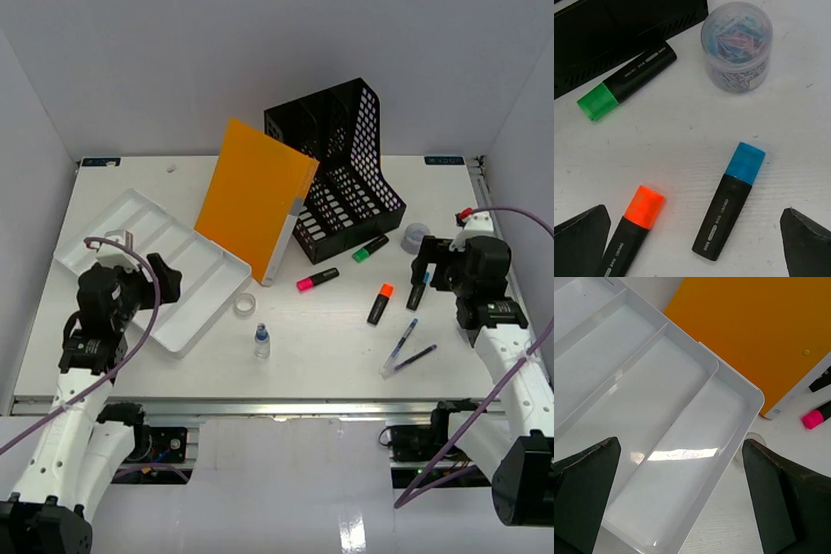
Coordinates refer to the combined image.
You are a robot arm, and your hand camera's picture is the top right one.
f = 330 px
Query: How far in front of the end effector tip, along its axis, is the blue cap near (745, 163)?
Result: 10.8 centimetres
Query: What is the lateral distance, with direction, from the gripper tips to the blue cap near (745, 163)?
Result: Right by 3.9 centimetres
